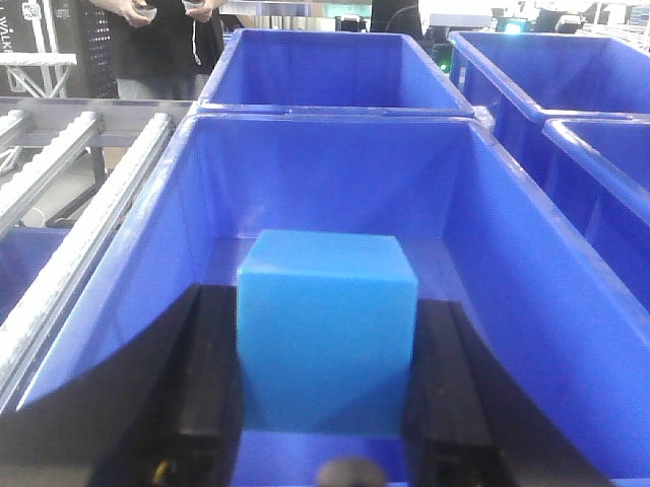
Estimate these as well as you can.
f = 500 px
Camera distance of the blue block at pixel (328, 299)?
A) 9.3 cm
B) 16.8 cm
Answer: A)
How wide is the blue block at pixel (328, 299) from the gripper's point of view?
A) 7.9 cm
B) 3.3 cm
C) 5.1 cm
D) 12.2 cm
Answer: B)
